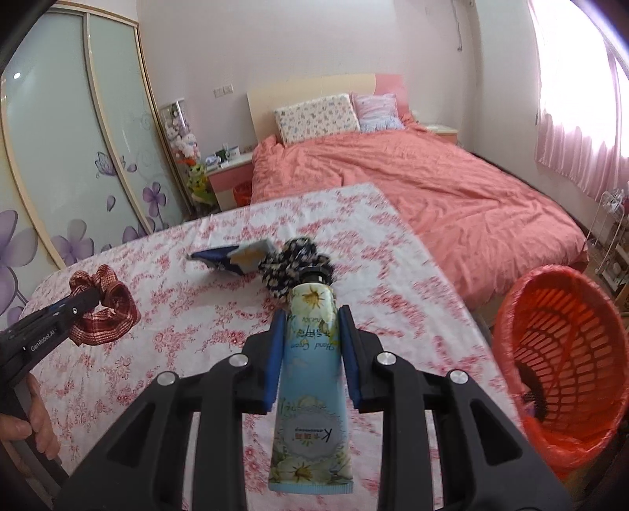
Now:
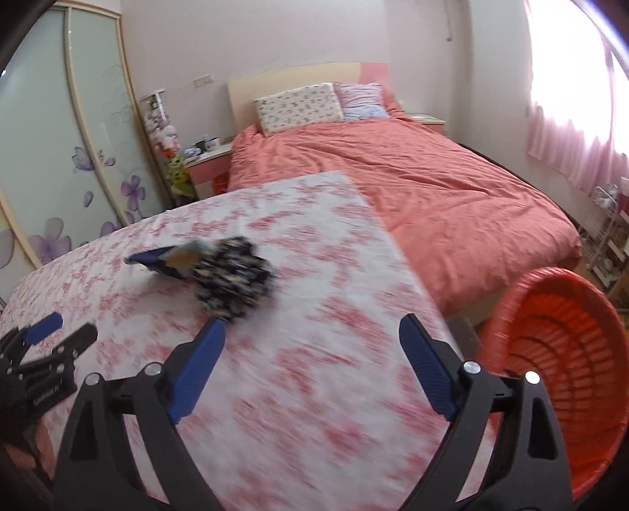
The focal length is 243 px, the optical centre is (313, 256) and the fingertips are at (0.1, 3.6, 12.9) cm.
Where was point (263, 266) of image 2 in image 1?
[328, 262]
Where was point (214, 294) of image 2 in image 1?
[285, 285]
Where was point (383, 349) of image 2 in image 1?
[423, 324]
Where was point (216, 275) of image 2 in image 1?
[290, 269]
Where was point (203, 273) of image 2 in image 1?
[275, 267]
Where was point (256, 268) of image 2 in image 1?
[322, 263]
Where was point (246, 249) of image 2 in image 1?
[311, 248]
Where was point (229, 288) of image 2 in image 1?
[300, 279]
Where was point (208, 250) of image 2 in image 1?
[272, 249]
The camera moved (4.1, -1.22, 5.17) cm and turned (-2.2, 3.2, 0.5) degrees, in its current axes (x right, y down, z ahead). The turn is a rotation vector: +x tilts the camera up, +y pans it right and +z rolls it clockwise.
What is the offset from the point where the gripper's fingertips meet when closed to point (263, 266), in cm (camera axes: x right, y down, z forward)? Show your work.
Match in image 1: (328, 262)
Lens distortion: small
Corrected for the turn = (328, 262) rotated by (2.2, -3.2, -0.5) degrees = (314, 253)
Parallax in x = 314 - 263 = 51 px
Pixels from centre = 314 - 313 = 1 px
Depth = (focal length × move right - pixels from centre × move ahead) / parallax = (243 × 4.1 - 1 × 5.17) / 51 = (996.3 - 5.17) / 51 = 991.13 / 51 = 19.4 cm
Right of the camera = (x - centre x) × depth / focal length = (263 - 313) × 19.4 / 243 = -4.0 cm
Down from the camera = (y - centre y) × depth / focal length = (266 - 256) × 19.4 / 243 = 0.8 cm
Offset = (right, down, depth) - fingertips = (-4.0, 0.8, 19.4) - (0.1, 3.6, 12.9) = (-4.1, -2.8, 6.5) cm
Between the fingers? no
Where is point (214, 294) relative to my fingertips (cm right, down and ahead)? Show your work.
Match in image 1: (285, 285)
Lens distortion: too large to triangulate
Depth by eye ≈ 19.0 cm
Right of the camera ≈ -8.3 cm
Down from the camera ≈ 3.1 cm
Offset = (right, down, depth) - fingertips = (-8.3, 3.1, 19.0) - (0.1, 3.6, 12.9) = (-8.4, -0.5, 6.1) cm
Between the fingers? no
